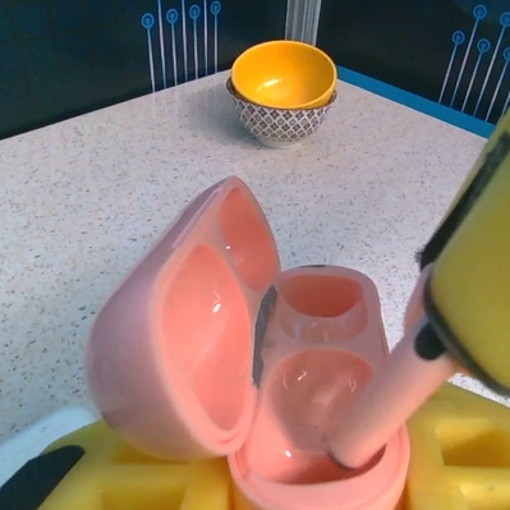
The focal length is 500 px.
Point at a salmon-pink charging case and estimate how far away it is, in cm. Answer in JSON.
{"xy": [220, 354], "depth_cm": 6.5}
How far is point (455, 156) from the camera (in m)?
0.587
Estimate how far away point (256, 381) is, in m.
0.067
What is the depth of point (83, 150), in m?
0.505
